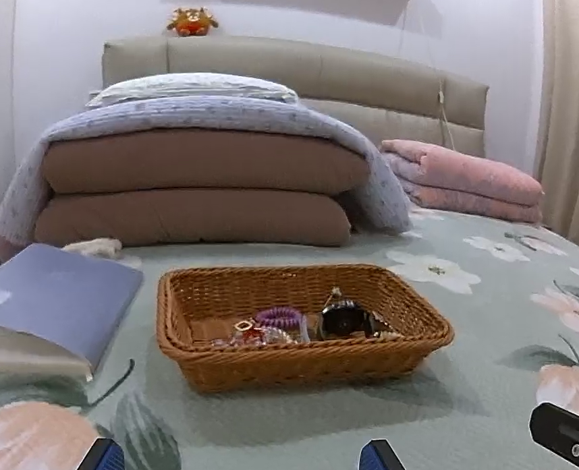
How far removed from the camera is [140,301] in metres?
0.532

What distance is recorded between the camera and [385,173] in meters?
0.906

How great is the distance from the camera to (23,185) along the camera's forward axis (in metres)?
0.677

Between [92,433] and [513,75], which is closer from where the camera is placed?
[92,433]

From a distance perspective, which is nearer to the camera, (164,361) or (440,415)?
(440,415)

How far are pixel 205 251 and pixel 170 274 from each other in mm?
284

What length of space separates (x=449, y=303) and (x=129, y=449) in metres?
0.528

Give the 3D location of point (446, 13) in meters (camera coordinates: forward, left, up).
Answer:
(2.063, -0.915, 1.337)

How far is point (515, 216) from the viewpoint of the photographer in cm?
153.9

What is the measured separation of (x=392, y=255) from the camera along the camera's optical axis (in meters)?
0.836

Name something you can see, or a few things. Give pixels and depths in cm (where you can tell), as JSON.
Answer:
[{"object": "black watch", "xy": [341, 318], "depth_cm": 43.7}, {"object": "purple coiled hair tie", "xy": [279, 316]}, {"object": "book", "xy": [48, 305], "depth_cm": 41.1}, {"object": "brown wicker basket", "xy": [409, 305], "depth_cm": 47.2}, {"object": "pink blanket", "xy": [463, 177], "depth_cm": 146.6}]

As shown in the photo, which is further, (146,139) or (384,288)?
(146,139)

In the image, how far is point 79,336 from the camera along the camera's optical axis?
0.384 metres

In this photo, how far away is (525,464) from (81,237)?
0.763 m

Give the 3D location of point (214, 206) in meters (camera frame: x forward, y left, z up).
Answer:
(0.775, 0.139, 0.056)

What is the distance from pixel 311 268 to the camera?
52.5 cm

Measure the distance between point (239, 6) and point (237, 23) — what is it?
0.097m

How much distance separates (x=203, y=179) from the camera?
0.770 metres
